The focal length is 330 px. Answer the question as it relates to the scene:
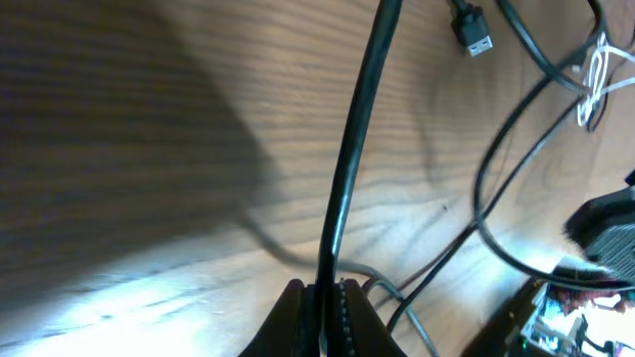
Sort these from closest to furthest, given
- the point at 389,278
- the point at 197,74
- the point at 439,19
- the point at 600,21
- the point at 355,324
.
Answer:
the point at 355,324, the point at 197,74, the point at 439,19, the point at 389,278, the point at 600,21

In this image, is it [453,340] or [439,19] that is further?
[453,340]

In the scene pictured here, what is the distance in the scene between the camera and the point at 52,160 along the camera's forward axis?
74mm

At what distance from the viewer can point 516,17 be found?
237 millimetres

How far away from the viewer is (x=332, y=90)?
0.417 feet

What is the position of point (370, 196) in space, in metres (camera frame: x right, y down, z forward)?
(0.026, 0.009, 0.162)

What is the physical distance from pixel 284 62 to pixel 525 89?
0.270 metres

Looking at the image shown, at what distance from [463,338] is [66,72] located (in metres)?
0.388

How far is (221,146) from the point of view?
10.1 cm

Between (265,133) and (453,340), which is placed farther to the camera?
(453,340)

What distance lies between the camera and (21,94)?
68 millimetres

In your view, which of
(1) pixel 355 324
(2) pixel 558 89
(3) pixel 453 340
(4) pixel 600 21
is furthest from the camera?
(4) pixel 600 21

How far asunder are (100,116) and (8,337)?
0.054 m

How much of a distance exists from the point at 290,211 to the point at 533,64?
28.3cm

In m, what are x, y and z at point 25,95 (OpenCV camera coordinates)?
(-0.059, -0.017, 0.068)

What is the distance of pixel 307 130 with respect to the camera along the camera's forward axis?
12.3 centimetres

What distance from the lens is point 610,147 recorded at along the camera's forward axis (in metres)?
0.735

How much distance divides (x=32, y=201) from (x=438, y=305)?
26.8 centimetres

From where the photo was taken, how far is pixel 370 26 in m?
0.133

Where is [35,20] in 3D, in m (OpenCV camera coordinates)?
(-0.056, -0.031, 0.067)

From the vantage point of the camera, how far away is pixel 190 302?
106 mm

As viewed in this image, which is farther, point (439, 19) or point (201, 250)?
point (439, 19)
